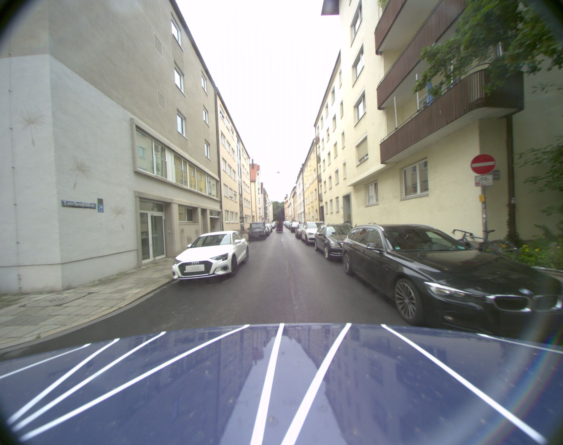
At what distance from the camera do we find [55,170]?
5.13 metres

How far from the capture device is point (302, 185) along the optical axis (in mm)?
49347

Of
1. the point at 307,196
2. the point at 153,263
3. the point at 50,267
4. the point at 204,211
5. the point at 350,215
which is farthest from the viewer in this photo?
the point at 307,196

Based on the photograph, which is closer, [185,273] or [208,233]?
[185,273]

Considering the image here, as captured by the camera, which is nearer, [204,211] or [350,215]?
[204,211]

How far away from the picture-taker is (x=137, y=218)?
7.81 m

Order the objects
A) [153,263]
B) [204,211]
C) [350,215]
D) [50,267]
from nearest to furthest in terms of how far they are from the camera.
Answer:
[50,267]
[153,263]
[204,211]
[350,215]

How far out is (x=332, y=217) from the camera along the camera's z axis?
22.7 m

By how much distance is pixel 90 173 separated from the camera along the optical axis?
240 inches

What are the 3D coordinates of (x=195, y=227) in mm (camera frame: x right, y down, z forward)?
(-5707, 184, 13013)

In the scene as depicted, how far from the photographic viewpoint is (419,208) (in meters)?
8.48

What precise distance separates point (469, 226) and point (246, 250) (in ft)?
26.3

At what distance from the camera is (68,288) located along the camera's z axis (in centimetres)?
531

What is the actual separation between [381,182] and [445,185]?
14.8 feet

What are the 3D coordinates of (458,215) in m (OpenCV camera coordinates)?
(5.88, -0.30, 6.62)

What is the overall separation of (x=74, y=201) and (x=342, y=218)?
17819mm

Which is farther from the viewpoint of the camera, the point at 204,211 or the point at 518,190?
the point at 204,211

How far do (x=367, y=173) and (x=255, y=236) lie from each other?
1217cm

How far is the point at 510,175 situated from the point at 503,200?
74cm

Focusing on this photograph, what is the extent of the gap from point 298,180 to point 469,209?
5347cm

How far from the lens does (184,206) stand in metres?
11.6

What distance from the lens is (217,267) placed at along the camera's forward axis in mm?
5594

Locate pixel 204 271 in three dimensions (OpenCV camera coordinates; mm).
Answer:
(-2184, 1315, 5549)
